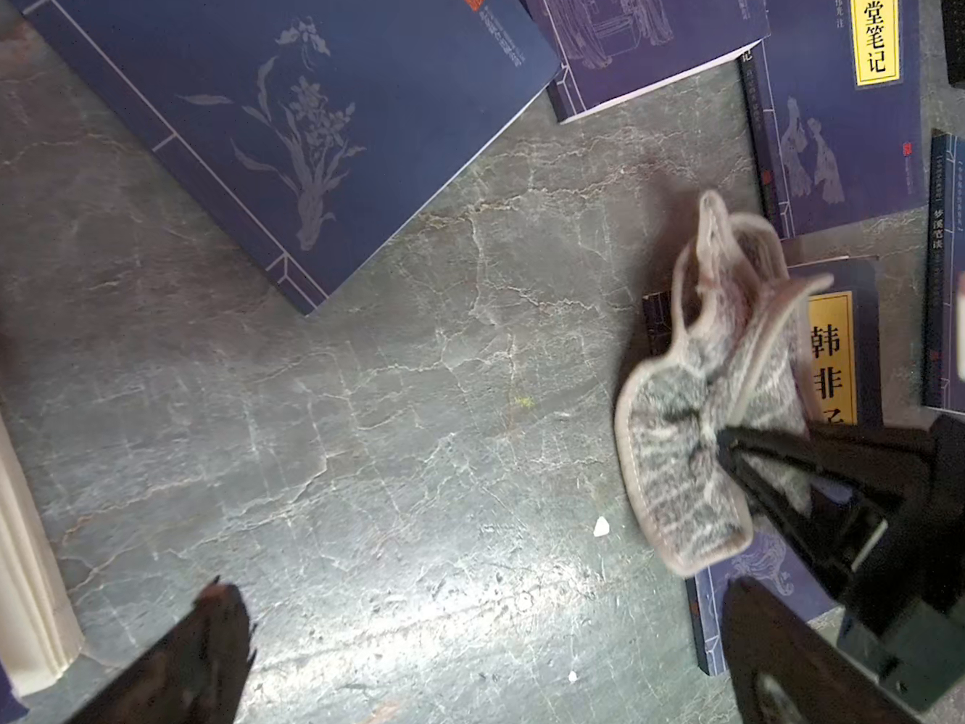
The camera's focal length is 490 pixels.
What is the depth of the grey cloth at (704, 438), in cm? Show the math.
True size ≈ 14.5 cm
Endpoints: (657, 552), (781, 253)
Size in pixels = sqrt((781 - 657)^2 + (552 - 253)^2) = 324 px
Depth = focal length * true size / size in pixels = 490 * 14.5 / 324 = 21.9 cm
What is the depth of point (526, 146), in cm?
22.7
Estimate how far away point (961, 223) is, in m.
0.35
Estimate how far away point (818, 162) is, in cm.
29.5
